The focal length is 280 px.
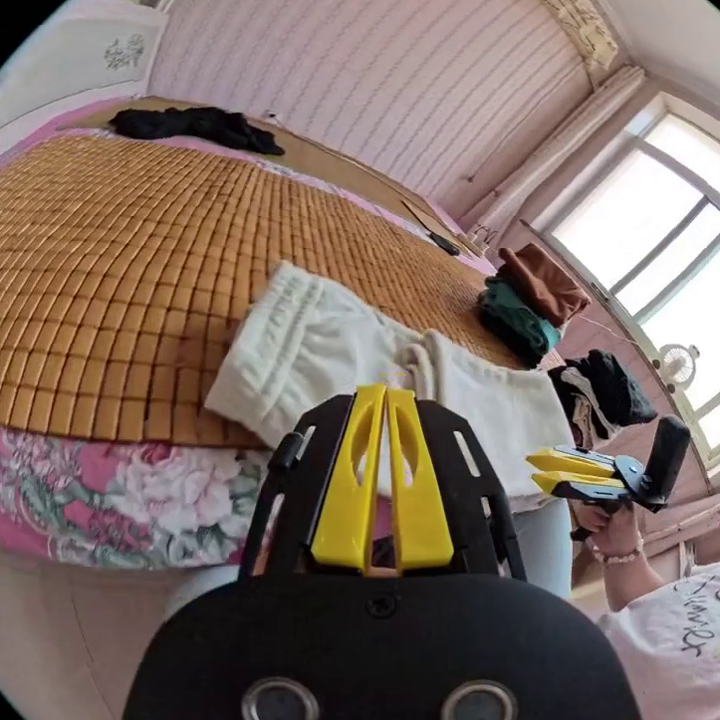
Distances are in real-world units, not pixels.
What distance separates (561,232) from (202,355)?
2.670 metres

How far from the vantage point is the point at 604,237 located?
1.526 m

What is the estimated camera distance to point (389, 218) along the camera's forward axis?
3.598ft

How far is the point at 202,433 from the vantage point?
24.6 cm

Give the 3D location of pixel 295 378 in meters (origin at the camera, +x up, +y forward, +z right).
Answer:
(-0.018, 0.273, -0.064)

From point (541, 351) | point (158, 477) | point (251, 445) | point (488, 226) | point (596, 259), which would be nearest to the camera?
point (158, 477)

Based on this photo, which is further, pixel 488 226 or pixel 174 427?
pixel 488 226

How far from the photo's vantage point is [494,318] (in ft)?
2.684

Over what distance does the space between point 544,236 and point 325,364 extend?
2.484 metres

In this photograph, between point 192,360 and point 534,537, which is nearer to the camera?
point 192,360

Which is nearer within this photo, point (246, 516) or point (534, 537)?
point (246, 516)

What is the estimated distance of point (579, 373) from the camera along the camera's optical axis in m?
0.708

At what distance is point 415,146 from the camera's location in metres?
1.778

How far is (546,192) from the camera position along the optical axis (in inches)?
69.50

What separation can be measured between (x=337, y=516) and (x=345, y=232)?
790 mm

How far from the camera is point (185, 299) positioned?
13.14 inches

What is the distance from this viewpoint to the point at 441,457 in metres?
0.082

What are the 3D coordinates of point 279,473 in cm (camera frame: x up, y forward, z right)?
(-3.4, 7.9, -2.5)

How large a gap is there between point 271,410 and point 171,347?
15.6cm

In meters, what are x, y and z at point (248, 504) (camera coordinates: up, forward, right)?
(-0.133, 0.234, -0.109)

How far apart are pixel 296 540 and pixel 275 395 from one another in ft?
0.632

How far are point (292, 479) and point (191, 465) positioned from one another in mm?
213

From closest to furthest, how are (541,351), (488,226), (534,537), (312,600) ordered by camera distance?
1. (312,600)
2. (534,537)
3. (541,351)
4. (488,226)
